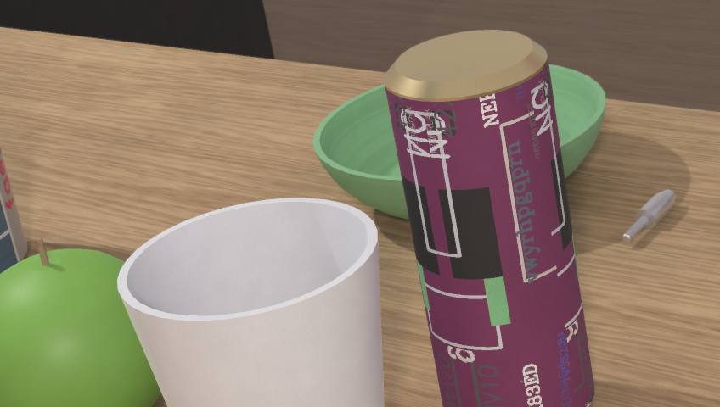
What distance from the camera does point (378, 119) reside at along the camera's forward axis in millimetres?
843

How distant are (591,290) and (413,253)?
0.294 ft

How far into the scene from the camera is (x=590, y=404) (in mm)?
622

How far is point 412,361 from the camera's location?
0.68 m

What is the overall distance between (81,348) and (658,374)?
0.666ft

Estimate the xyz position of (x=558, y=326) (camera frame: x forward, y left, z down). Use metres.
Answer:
(0.599, -0.066, 0.041)

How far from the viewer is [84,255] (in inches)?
25.77

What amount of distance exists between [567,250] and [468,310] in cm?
3.9

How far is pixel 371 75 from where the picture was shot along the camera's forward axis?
973 mm

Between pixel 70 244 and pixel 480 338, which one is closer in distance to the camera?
pixel 480 338

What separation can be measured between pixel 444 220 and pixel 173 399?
0.338 ft

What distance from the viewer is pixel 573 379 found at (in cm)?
61.0

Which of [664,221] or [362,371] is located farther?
[664,221]

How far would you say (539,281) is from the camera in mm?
589

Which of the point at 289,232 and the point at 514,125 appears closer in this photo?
the point at 514,125

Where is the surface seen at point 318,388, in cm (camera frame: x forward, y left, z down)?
(55.2, 1.3, 5.7)

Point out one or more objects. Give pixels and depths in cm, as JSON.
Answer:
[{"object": "can", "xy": [491, 220], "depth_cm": 57.7}]

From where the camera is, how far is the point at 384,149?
83.8 centimetres
